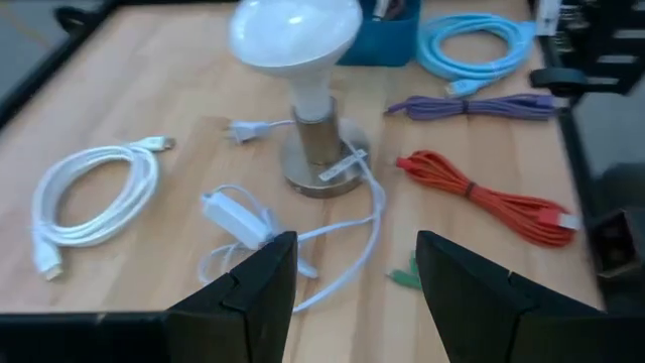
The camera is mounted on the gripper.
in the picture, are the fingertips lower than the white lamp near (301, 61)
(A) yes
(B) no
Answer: (A) yes
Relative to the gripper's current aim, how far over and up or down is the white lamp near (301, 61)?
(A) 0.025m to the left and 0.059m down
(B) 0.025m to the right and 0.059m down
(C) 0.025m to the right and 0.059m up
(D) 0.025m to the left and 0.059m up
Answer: (D) 0.025m to the left and 0.059m up
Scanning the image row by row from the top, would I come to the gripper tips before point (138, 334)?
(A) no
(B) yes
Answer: (B) yes
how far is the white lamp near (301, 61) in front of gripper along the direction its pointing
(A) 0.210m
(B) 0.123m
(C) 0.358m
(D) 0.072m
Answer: (B) 0.123m
